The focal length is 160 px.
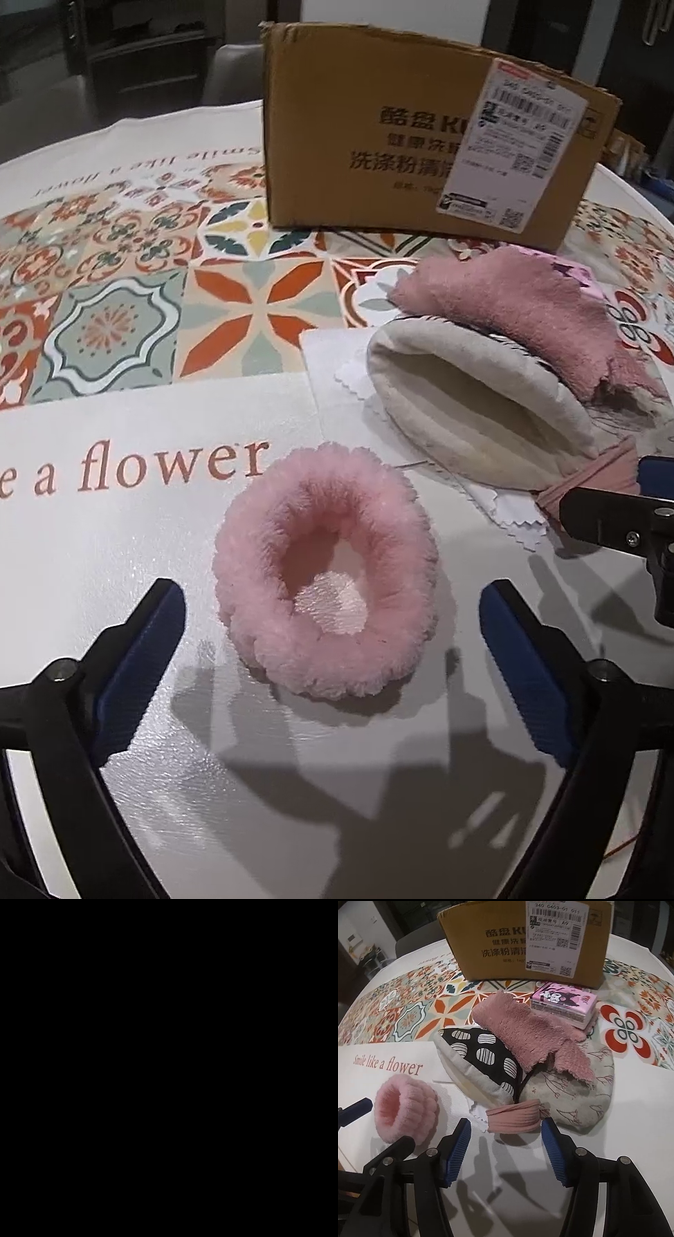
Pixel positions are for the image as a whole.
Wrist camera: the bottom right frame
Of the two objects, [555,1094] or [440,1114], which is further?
[440,1114]

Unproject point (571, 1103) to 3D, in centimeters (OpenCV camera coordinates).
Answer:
(5.5, 2.8, 12.2)

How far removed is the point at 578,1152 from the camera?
0.220 feet

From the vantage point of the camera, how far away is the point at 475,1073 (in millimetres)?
113

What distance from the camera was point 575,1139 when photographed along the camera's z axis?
0.127 metres

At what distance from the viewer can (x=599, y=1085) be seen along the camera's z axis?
0.398 ft

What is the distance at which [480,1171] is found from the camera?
0.129m

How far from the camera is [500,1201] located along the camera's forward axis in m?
0.113

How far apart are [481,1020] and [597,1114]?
0.440 ft

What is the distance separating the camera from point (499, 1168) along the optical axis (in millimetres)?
128

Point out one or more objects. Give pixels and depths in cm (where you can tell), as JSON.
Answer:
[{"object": "cardboard box", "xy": [529, 940]}, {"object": "black-and-white patterned mitt", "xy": [483, 1066], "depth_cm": 11.6}, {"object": "pink tissue pack", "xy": [565, 1004], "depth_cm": 14.7}, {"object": "folded pink ribbed band", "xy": [514, 1117]}, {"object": "grey floral mitt", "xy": [578, 1092], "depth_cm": 12.6}, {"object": "pink fuzzy cloth", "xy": [529, 1033], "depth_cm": 12.3}]

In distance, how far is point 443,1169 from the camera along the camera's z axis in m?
0.061

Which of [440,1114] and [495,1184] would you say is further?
[440,1114]

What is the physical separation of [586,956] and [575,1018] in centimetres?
10.5

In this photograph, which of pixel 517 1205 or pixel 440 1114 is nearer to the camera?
pixel 517 1205

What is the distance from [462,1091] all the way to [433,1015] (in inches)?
6.17

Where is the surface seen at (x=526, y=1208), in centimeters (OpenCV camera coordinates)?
(1.9, 13.0, 10.6)

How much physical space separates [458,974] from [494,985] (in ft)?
0.369
